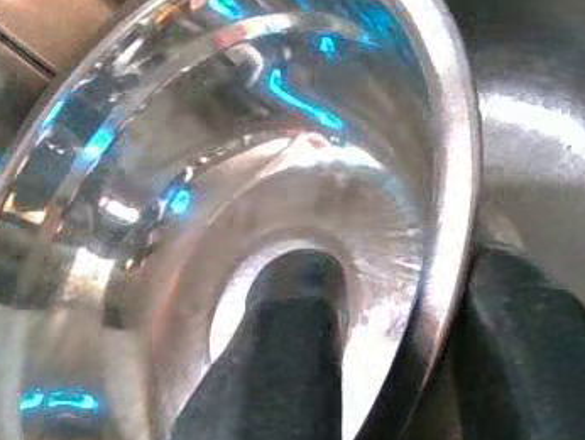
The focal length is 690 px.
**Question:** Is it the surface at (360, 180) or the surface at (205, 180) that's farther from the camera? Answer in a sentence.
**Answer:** Of the surface at (360, 180) and the surface at (205, 180), the one sitting further away is the surface at (205, 180).

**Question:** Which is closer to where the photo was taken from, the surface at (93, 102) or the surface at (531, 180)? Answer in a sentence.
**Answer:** Between the surface at (531, 180) and the surface at (93, 102), the nearer to the camera turns out to be the surface at (531, 180).

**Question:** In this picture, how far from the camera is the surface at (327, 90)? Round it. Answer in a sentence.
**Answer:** From where the picture was taken, the surface at (327, 90) is about 15 cm away.

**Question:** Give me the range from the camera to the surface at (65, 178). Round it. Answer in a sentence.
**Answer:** Looking through the camera, the surface at (65, 178) is about 18 cm away.

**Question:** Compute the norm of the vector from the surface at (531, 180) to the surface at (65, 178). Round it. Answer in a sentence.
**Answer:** The surface at (531, 180) and the surface at (65, 178) sit about 12 cm from each other.

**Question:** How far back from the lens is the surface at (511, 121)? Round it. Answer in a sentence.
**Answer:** The distance from the camera to the surface at (511, 121) is 16 cm.

